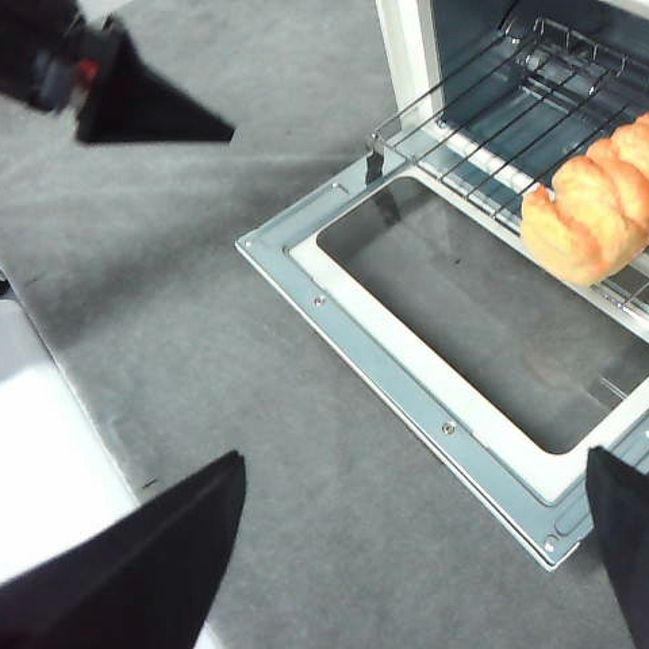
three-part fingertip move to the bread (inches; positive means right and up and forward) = (3.9, 1.0, 7.5)
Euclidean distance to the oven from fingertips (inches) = 10.8
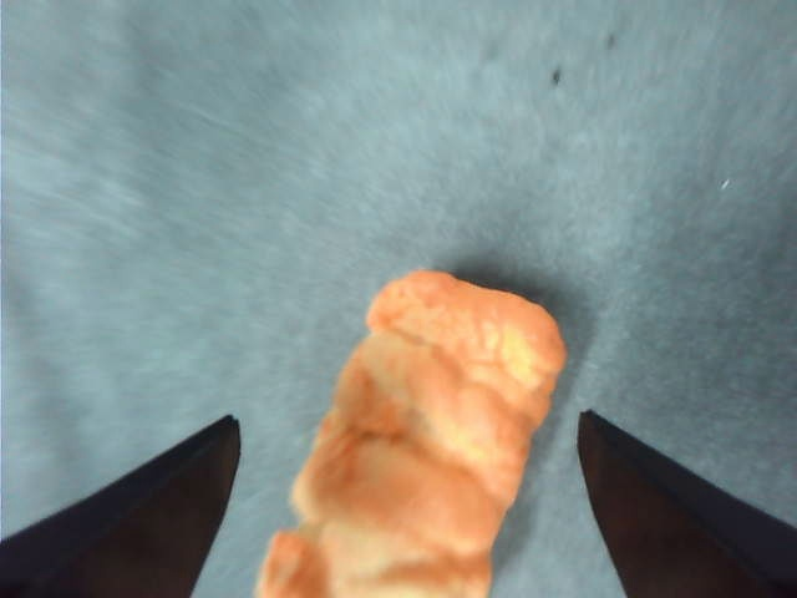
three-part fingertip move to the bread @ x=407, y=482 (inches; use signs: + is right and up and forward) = (0.0, -0.8, 0.3)
